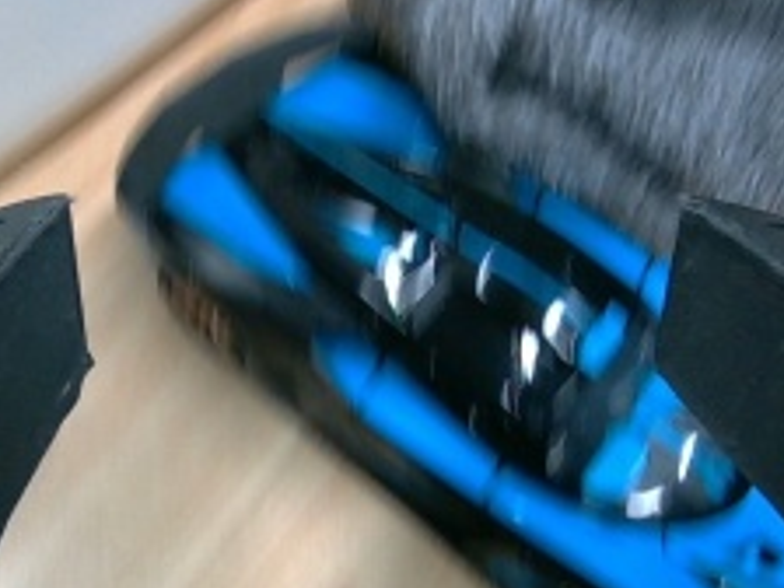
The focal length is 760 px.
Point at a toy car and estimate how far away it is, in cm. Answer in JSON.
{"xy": [435, 302], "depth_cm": 13.5}
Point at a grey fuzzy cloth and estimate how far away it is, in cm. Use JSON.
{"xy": [701, 78], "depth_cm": 15.5}
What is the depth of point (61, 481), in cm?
13.4
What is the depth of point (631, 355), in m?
0.130
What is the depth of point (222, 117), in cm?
15.3
